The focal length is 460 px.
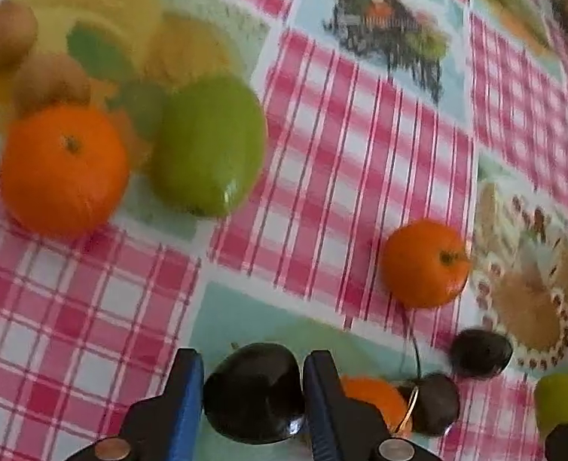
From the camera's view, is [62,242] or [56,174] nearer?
[56,174]

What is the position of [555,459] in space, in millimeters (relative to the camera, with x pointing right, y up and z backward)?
(109, -89, -143)

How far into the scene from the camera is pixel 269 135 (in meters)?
0.183

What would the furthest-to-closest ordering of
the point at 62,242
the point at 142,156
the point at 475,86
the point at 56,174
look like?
the point at 475,86
the point at 142,156
the point at 62,242
the point at 56,174

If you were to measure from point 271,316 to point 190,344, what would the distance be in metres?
0.031

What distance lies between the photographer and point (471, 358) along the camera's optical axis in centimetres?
18.3

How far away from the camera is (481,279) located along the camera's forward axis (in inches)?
8.59

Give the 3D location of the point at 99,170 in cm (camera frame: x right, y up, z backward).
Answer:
(-5.0, 1.6, -11.8)

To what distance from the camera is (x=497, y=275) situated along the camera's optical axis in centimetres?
22.5

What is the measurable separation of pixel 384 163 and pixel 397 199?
1.7cm

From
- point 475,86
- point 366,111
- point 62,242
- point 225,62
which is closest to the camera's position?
point 62,242

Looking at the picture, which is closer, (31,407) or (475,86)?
(31,407)

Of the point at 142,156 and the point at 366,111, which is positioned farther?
the point at 366,111

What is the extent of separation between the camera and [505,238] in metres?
0.235

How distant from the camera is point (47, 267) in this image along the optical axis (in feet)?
0.430

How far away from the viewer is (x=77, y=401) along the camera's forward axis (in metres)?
0.124

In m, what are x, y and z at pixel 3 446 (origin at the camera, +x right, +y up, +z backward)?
(-0.082, -0.065, -0.108)

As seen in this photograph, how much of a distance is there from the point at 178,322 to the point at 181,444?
2.63 inches

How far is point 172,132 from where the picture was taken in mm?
134

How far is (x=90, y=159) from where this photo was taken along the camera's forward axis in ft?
0.380

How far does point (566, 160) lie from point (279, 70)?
240 millimetres

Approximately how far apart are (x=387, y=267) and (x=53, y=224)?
0.396 feet

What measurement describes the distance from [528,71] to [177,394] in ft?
1.124
